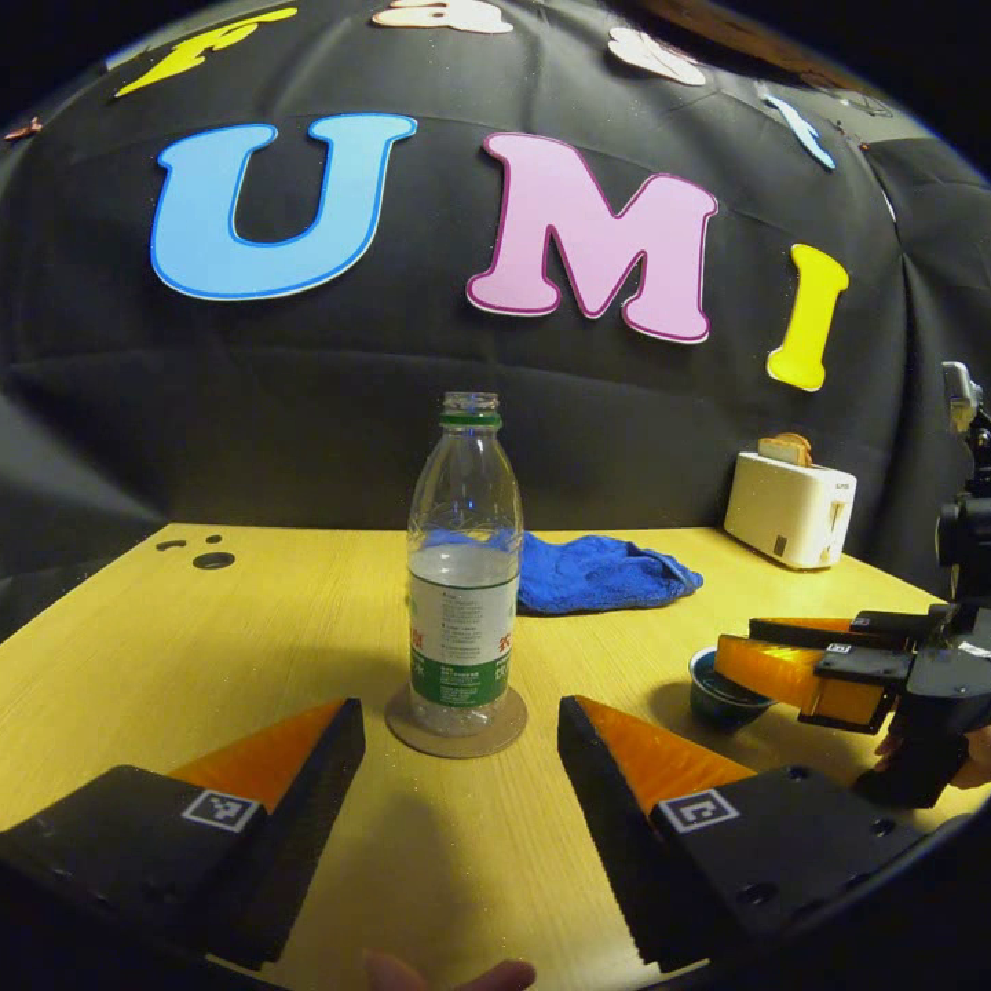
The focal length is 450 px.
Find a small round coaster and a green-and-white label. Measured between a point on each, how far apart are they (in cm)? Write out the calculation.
Small round coaster: pixel (489, 741), depth ≈ 24.5 cm
Green-and-white label: pixel (459, 631), depth ≈ 22.1 cm
Difference in the image plane ≈ 9.8 cm
Depth difference = 24.5 - 22.1 = 2.4 cm
Total distance = sqrt(difference in the image plane^2 + depth difference^2) = sqrt(9.8^2 + 2.4^2) = 10.1 cm
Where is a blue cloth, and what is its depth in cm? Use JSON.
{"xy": [588, 576], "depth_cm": 47.6}
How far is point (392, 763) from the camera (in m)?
0.22
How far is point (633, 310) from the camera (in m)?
0.50
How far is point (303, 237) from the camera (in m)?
0.40
